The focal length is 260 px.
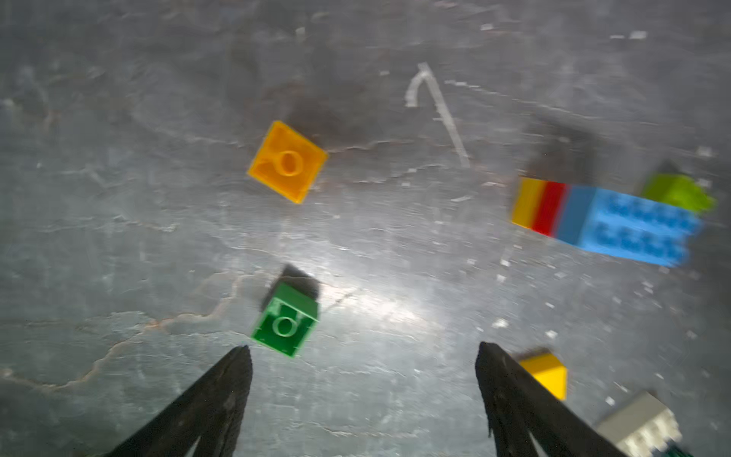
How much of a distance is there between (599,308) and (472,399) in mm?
133

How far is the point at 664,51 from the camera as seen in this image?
0.181 m

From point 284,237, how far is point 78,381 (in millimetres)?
169

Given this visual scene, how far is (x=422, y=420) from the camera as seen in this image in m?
0.222

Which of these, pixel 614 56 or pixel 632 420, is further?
pixel 632 420

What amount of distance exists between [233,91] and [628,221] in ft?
0.756

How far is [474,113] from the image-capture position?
172 mm

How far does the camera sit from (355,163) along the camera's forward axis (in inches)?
6.65

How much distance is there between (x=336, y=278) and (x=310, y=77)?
4.91 inches

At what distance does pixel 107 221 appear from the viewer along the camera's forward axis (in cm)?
15.7

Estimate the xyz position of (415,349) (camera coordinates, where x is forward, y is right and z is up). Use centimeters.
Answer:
(20.6, 4.1, -9.9)

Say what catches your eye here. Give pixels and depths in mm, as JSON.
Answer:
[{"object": "orange brick", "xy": [287, 161], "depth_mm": 142}]

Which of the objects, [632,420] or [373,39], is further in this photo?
[632,420]

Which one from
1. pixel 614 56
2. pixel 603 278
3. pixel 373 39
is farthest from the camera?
pixel 603 278

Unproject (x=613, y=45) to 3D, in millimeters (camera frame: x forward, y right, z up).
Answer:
(175, 171, 111)

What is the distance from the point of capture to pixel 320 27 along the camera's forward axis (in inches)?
5.90

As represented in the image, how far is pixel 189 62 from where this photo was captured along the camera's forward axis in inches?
5.70

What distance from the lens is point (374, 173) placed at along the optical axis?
0.565ft
